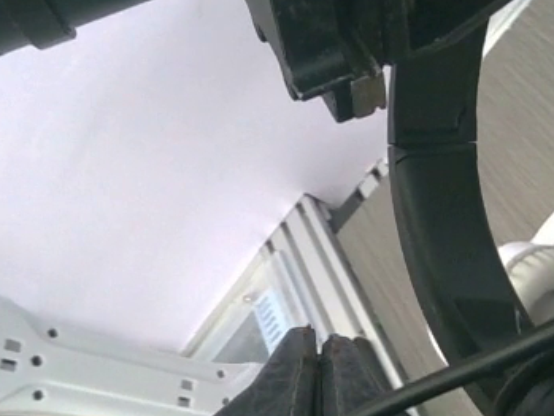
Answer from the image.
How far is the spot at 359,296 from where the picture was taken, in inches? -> 25.5 in
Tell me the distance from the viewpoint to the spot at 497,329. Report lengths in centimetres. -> 15.3 cm
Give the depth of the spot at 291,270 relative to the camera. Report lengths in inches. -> 29.5 in
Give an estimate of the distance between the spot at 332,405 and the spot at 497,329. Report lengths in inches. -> 2.7 in
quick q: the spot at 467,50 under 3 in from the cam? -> Nope
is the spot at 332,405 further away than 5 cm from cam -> Yep
